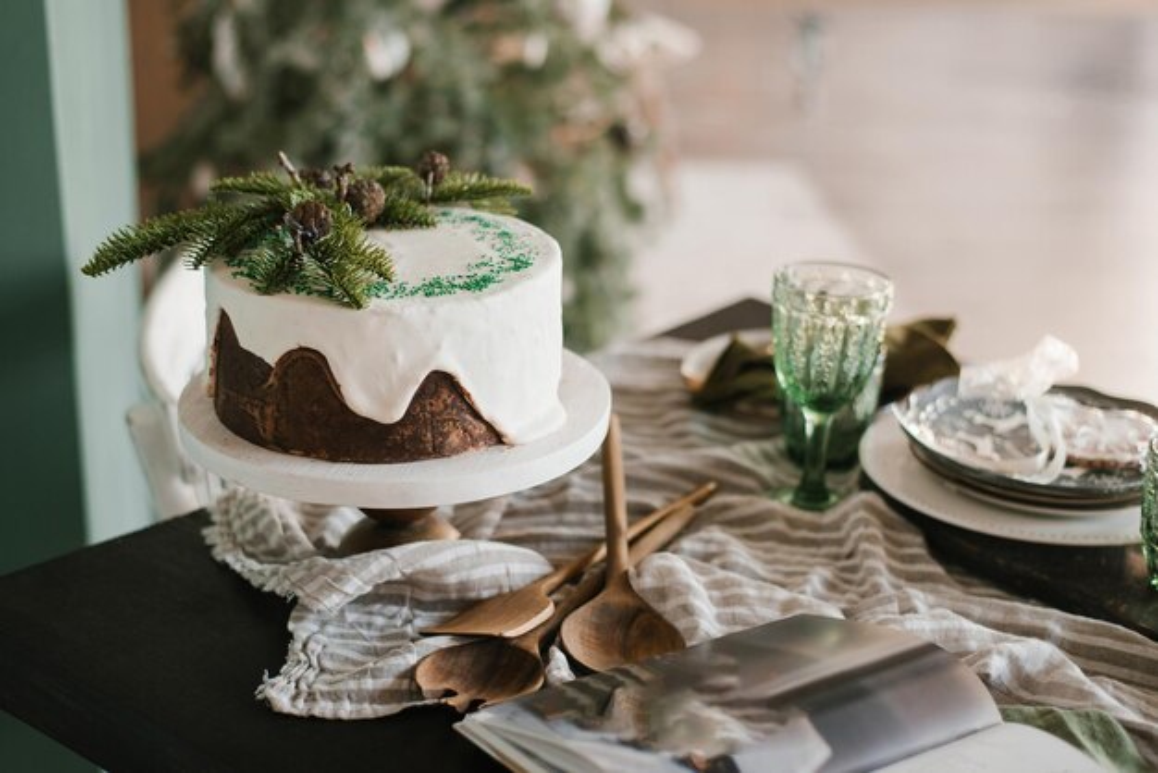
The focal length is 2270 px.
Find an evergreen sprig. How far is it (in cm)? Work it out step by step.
Location: (300, 226)
Edge pixels: (93, 256), (526, 193)
Apparent span = sqrt((526 - 93)^2 + (256 - 193)^2) = 438 px
Physical span ≈ 28.1 cm
Depth = focal length * physical span / apparent span = 2270 * 28.1 / 438 = 145.6 cm
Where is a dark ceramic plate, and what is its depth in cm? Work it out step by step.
Location: (1010, 441)
Edge pixels: (894, 413), (1140, 481)
Apparent span = sqrt((1140 - 894)^2 + (481 - 413)^2) = 255 px
Physical span ≈ 18.2 cm
Depth = focal length * physical span / apparent span = 2270 * 18.2 / 255 = 162.0 cm
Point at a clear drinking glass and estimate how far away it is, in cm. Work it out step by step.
Location: (825, 352)
Edge pixels: (807, 509), (835, 263)
Apparent span = sqrt((835 - 807)^2 + (509 - 263)^2) = 248 px
Physical span ≈ 17.4 cm
Depth = focal length * physical span / apparent span = 2270 * 17.4 / 248 = 159.3 cm
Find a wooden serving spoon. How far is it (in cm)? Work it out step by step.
Location: (537, 592)
Edge pixels: (426, 633), (714, 485)
Apparent span = sqrt((714 - 426)^2 + (633 - 485)^2) = 324 px
Physical span ≈ 20.4 cm
Depth = focal length * physical span / apparent span = 2270 * 20.4 / 324 = 142.9 cm
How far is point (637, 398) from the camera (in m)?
1.821
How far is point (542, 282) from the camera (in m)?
1.466
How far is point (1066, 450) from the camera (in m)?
1.584
